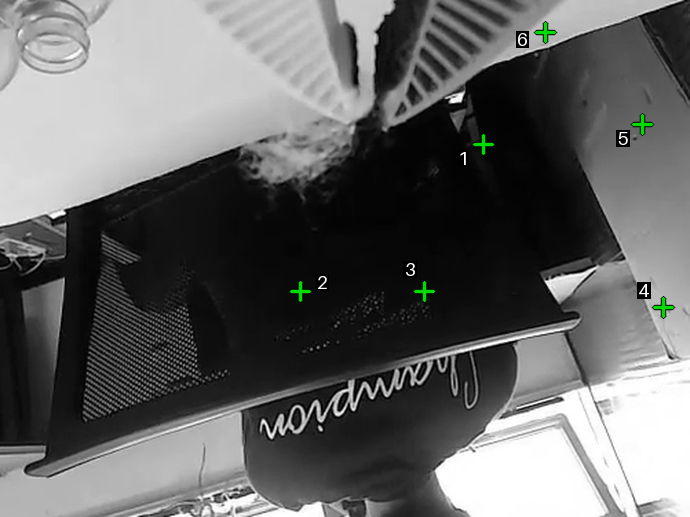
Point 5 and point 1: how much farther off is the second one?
35.6 inches.
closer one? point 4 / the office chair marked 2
The office chair marked 2.
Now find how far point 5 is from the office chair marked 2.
32.5 inches.
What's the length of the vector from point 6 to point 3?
8.7 inches.
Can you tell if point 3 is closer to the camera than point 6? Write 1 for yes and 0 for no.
0
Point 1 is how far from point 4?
35.4 inches.
